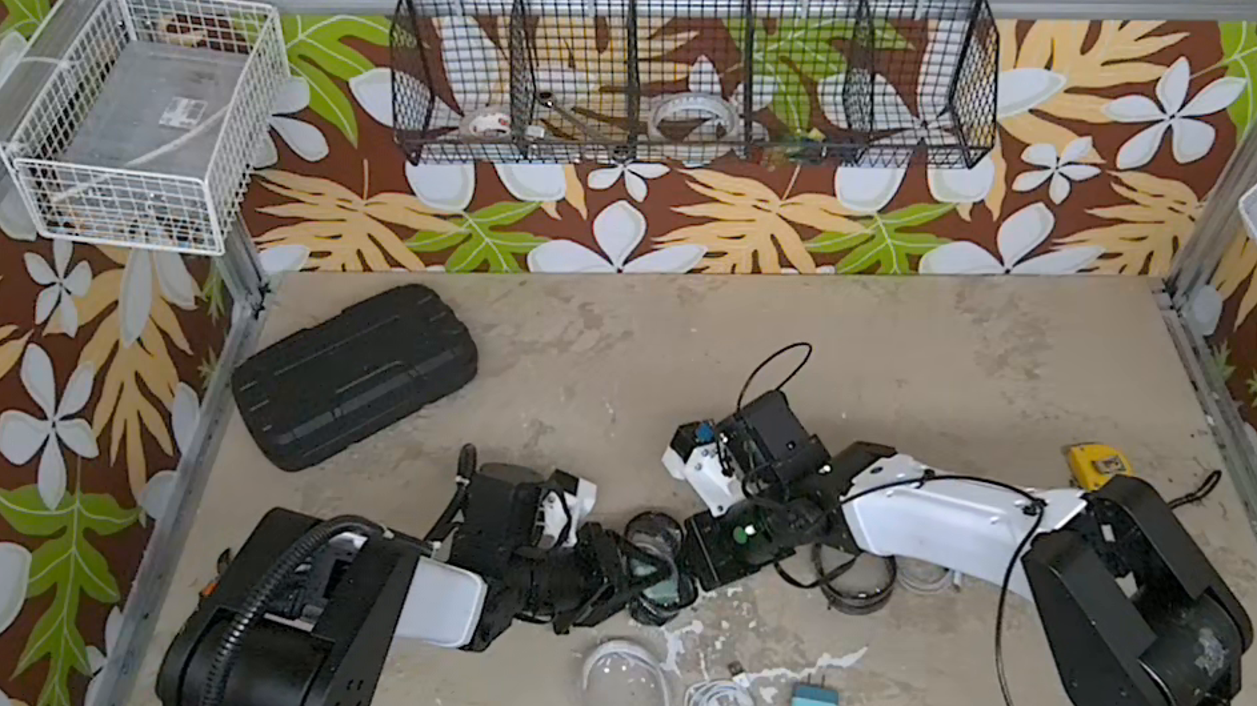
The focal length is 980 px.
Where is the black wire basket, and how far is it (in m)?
(641, 57), 0.998 m
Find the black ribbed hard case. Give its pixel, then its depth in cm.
(405, 345), 109.8 cm
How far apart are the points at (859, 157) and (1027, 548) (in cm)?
52.8
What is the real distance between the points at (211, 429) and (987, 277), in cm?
97.2
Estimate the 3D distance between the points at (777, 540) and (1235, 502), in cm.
56.2
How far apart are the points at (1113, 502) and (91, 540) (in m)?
0.890
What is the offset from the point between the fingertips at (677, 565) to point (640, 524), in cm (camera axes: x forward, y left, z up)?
1.2, 3.7, 3.9
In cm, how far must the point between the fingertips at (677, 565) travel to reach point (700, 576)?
9.8
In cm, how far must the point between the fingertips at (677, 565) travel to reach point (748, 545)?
13.0
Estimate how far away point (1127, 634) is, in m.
0.528
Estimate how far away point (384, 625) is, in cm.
54.4
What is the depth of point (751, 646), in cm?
93.5
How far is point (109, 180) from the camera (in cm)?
77.2
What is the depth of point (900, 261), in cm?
125.9
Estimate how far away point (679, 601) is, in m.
0.944
